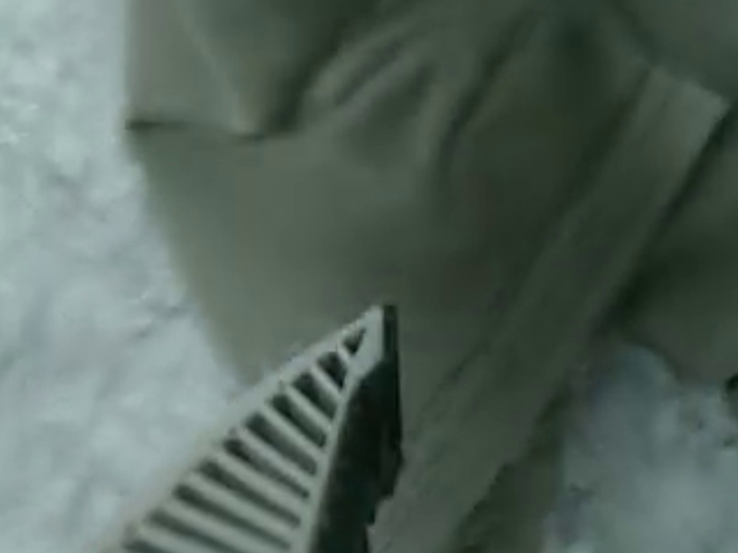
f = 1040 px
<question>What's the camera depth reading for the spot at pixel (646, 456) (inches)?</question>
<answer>Around 9.1 in.</answer>
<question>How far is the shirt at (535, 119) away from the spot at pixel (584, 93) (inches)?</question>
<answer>Around 0.5 in.</answer>
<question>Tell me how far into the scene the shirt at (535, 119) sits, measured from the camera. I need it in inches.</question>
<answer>Around 9.2 in.</answer>
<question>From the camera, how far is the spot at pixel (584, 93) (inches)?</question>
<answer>Around 9.2 in.</answer>
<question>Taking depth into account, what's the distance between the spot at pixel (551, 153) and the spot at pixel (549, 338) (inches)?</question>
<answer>Around 1.6 in.</answer>
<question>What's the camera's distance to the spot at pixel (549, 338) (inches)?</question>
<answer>Around 9.2 in.</answer>
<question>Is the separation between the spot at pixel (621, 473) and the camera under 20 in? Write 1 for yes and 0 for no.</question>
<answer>1</answer>
